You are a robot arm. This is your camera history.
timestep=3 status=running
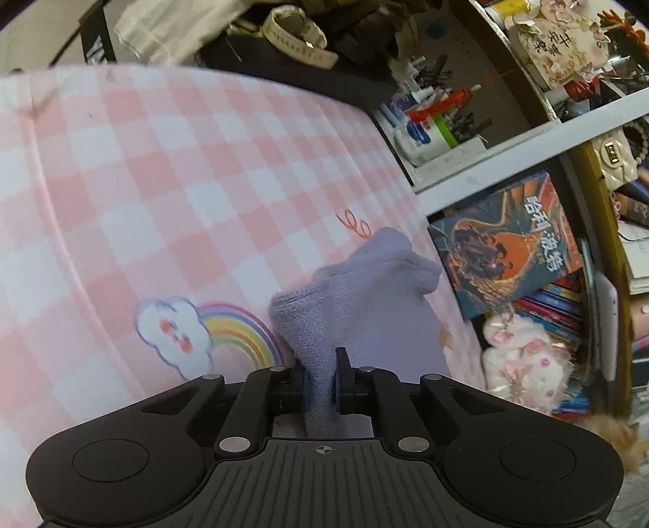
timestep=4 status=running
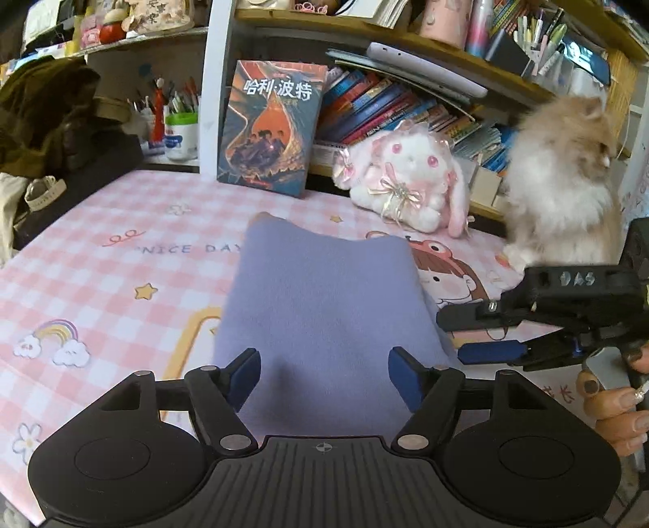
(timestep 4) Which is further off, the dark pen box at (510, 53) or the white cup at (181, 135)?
white cup
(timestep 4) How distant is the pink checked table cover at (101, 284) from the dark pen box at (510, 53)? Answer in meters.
0.711
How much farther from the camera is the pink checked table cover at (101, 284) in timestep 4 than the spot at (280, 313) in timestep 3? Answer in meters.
0.137
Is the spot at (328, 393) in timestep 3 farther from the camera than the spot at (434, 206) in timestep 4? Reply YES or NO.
NO
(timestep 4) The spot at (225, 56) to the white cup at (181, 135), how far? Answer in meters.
0.211
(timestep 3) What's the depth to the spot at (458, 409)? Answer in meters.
0.069
